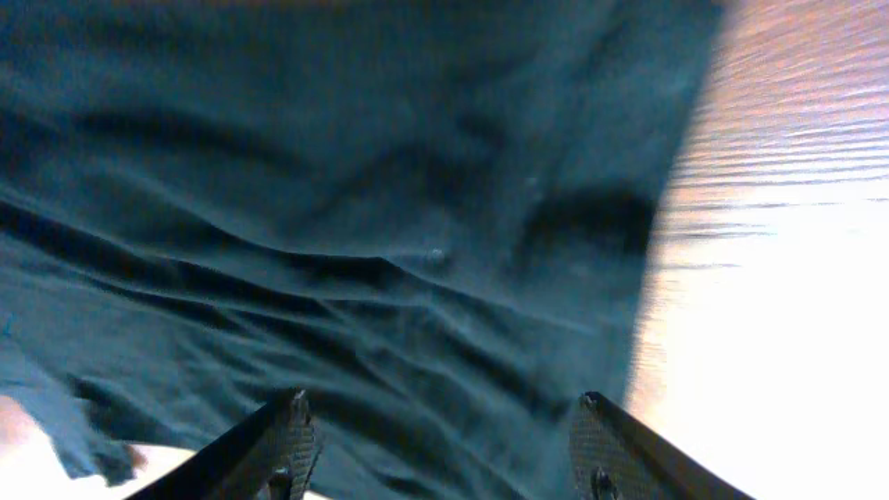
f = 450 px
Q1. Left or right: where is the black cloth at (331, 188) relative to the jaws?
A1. left

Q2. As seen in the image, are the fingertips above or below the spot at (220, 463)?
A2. above

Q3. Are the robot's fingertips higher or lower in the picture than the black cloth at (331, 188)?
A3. lower

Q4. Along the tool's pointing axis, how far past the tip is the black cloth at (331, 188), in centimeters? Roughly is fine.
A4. 10

